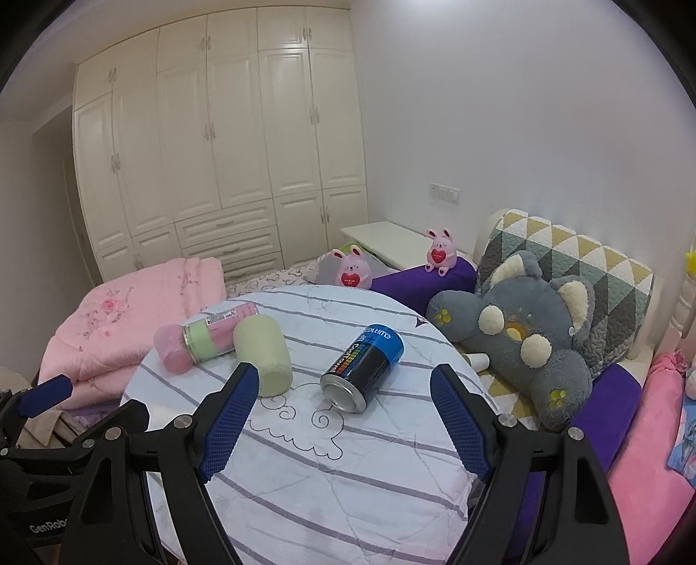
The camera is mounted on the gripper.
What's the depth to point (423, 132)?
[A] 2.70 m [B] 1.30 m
B
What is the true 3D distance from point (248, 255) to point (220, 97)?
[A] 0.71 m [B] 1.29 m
B
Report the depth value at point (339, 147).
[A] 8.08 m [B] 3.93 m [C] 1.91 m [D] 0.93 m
C
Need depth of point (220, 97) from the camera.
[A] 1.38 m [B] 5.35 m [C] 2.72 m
A
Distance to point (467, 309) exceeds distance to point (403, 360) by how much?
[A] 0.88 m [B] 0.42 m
B
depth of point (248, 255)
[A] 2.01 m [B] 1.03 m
A
